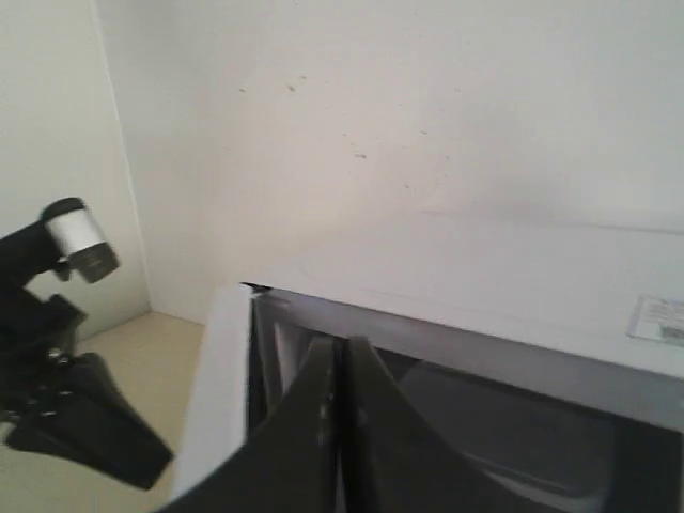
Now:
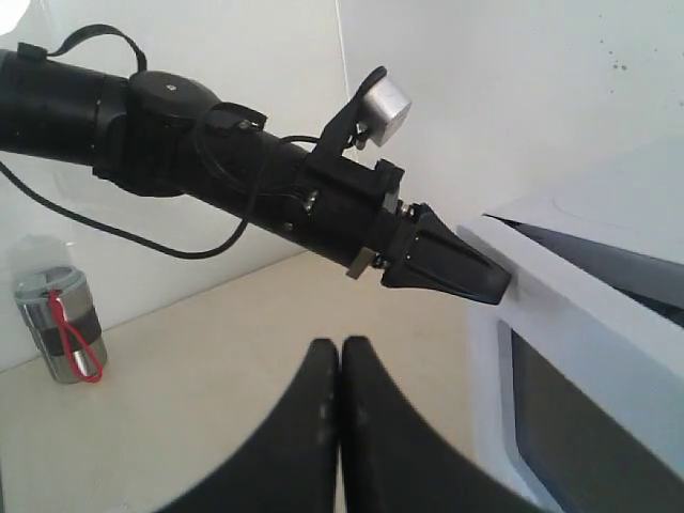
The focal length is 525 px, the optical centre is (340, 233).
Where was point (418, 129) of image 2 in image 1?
[200, 210]
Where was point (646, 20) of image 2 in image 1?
[378, 122]
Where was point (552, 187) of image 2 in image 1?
[304, 257]
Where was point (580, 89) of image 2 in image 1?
[336, 176]
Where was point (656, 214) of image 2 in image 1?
[379, 276]
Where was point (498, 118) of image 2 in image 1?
[272, 199]
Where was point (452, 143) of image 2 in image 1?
[233, 223]
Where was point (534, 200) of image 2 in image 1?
[287, 268]
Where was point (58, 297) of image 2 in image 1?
out of view
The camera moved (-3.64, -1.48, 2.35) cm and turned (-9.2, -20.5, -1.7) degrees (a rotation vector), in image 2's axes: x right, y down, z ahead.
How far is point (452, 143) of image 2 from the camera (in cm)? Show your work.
Match in image 1: (233, 223)
Lens distortion: small
Without the rotation = (233, 223) rotated by (9.2, 20.5, 1.7) degrees = (425, 137)
Disparity in x = 425 − 452 = -27 px
Pixels from centre = 425 − 340 = 85 px
Depth = (focal length × move right − pixels from centre × move ahead) / disparity = (525 × (-3.64) − 85 × 2.35) / (-27) = (-1911 − 199.75) / (-27) = -2110.75 / (-27) = 78.2 cm
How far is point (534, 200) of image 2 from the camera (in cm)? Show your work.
Match in image 1: (287, 268)
Lens distortion: small
Without the rotation = (287, 268) rotated by (9.2, 20.5, 1.7) degrees = (479, 184)
Disparity in x = 479 − 534 = -55 px
Pixels from centre = 479 − 340 = 139 px
Depth = (focal length × move right − pixels from centre × move ahead) / disparity = (525 × (-3.64) − 139 × 2.35) / (-55) = (-1911 − 326.65) / (-55) = -2237.65 / (-55) = 40.7 cm
